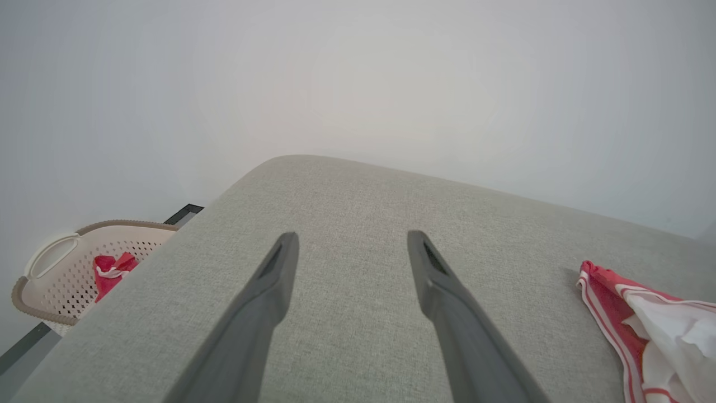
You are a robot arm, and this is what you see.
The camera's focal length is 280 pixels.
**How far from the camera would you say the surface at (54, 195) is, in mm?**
492 mm.

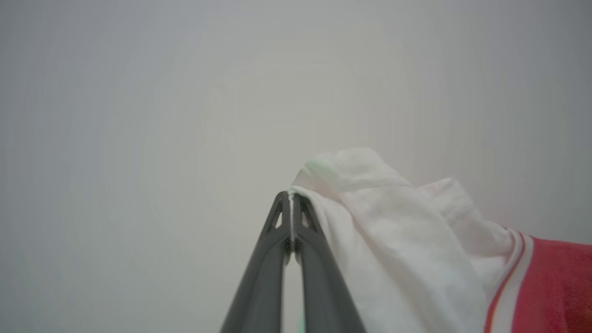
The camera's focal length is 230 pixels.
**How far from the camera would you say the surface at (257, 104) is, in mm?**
264 mm.

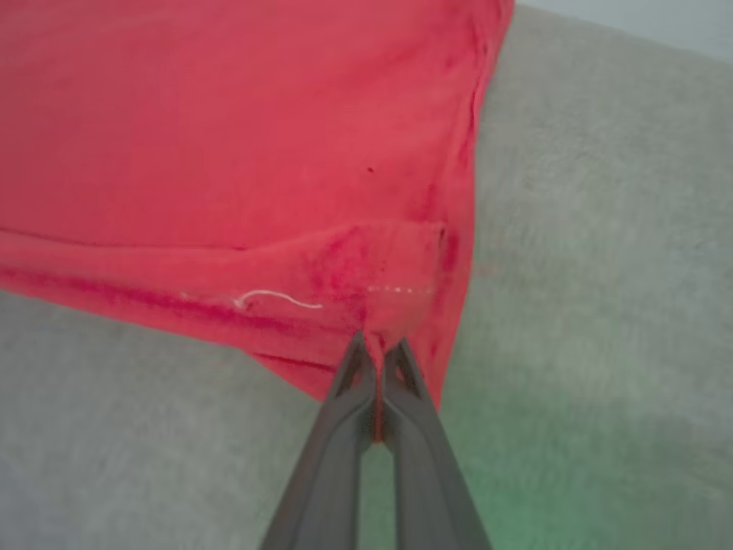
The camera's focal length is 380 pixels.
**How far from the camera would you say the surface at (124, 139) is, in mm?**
169 mm.

